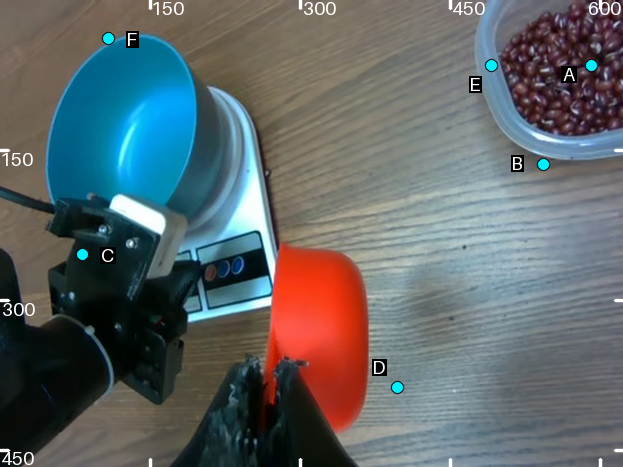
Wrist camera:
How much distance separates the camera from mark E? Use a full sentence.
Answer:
The camera is separated from mark E by 9.7 inches.
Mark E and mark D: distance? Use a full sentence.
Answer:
Mark E and mark D sit about 8.7 inches from each other.
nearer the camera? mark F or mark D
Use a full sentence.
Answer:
Of mark F and mark D, the one in front from the camera's view is mark D.
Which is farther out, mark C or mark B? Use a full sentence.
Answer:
Of mark C and mark B, the camera is farther from mark B.
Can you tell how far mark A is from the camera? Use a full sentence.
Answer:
Mark A lies at roughly 9.9 inches from the camera.
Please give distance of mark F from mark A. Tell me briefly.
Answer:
Straight-line distance, mark F to mark A: 19.7 inches.
